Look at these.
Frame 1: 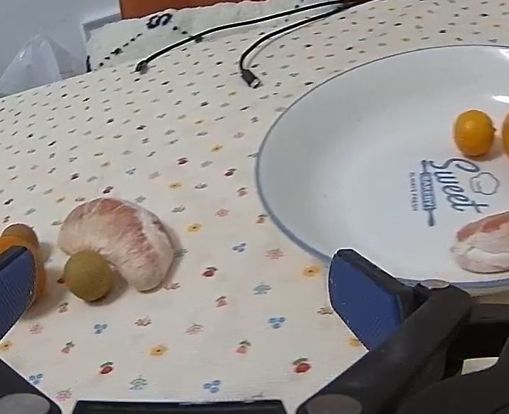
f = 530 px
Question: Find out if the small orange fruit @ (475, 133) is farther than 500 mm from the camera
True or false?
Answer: false

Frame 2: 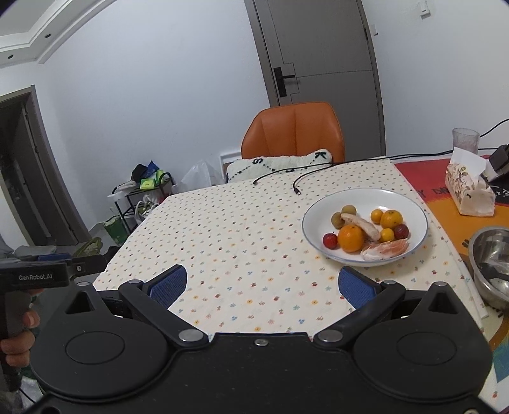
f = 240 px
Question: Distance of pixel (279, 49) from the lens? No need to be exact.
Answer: 1472 mm

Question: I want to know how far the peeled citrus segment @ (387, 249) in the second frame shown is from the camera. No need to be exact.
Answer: 295 mm

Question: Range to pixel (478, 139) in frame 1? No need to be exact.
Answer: 274 mm

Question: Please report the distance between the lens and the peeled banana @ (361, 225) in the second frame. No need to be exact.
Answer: 335 mm

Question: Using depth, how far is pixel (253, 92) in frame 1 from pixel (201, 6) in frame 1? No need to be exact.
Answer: 567 mm

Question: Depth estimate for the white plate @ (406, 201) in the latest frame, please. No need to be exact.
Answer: 367 mm

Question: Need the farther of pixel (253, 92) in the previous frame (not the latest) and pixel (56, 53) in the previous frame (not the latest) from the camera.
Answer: pixel (56, 53) in the previous frame (not the latest)

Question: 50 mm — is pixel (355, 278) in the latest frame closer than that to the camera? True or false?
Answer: false

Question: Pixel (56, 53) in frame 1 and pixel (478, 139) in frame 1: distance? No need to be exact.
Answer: 1593 mm

